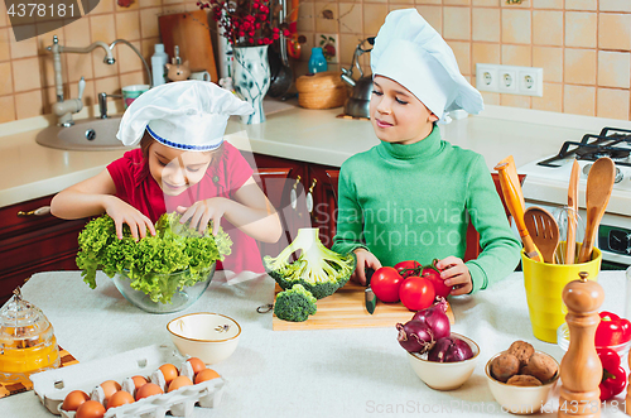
> Distance of the glass bowl with lettuce at (x=153, y=262) relative to the yellow utensil holder at (x=552, y=291)? Tell me briefly.
0.73 meters or so.
> Give me the longest visible dimension of the yellow utensil holder at (x=552, y=291). Tell me briefly.
I'd say 0.18 meters.
> hmm, the broccoli floret at (x=311, y=265) or the glass bowl with lettuce at (x=153, y=262), which one is actually larger
Tell me briefly.
The glass bowl with lettuce, in real size.
> How much distance separates the camera from the wooden spoon at (x=596, y=201)? Tell me briefly.
Approximately 1.76 meters.
> Tell me how far it is between the broccoli floret at (x=311, y=265) and the wooden spoon at (x=596, y=201). Tell me briefly.
Around 0.56 meters.
> Depth reading at the broccoli floret at (x=311, y=265)? Tell me briefly.
Its depth is about 1.99 meters.
